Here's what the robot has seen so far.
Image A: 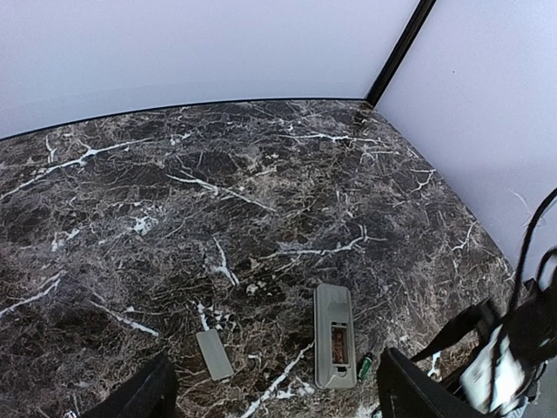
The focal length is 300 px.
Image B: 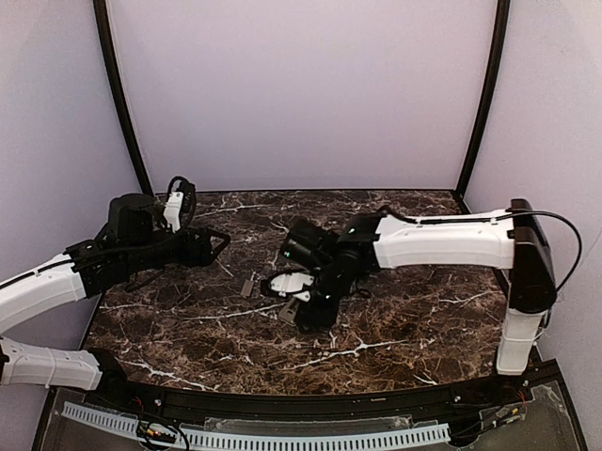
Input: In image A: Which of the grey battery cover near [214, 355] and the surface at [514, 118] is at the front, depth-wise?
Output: I'd say the grey battery cover near [214, 355].
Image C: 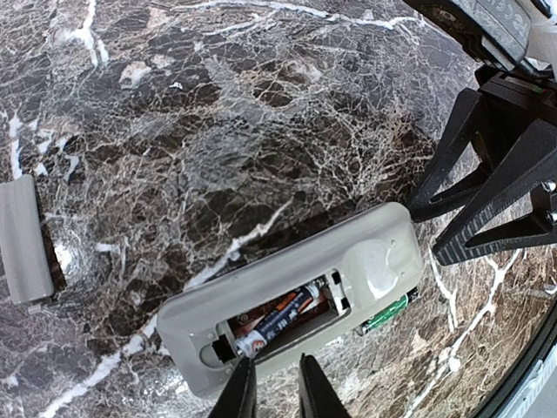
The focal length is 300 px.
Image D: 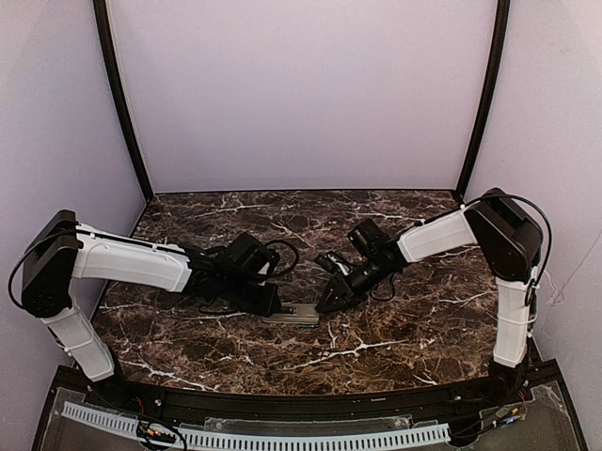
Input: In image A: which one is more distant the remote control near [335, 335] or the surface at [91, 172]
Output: Farther: the surface at [91, 172]
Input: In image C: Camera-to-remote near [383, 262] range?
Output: That's 13.1 cm.
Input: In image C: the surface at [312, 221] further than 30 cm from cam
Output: No
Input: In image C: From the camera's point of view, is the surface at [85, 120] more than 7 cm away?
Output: Yes
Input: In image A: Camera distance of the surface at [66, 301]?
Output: It's 26.4 cm away.
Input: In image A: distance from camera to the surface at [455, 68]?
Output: 64.5 cm from the camera.
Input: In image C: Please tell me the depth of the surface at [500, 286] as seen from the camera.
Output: About 19.5 cm from the camera.
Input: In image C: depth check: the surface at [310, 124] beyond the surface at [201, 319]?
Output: Yes
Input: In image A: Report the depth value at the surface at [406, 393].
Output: Approximately 6.9 cm.
